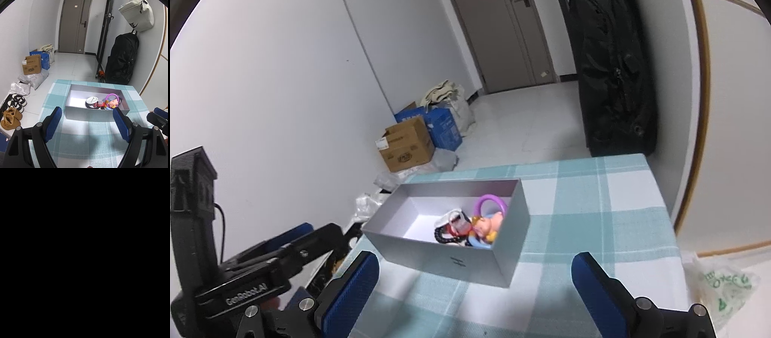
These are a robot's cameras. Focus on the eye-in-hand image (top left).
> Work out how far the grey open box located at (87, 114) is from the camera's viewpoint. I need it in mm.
I'd estimate 197 mm.
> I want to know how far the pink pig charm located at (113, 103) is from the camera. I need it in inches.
About 9.7 in from the camera.
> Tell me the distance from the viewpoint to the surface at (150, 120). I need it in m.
About 0.088 m.
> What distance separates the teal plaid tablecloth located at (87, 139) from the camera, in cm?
I'd estimate 17.2 cm.
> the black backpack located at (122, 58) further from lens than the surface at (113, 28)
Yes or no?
no
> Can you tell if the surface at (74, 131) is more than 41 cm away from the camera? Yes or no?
no
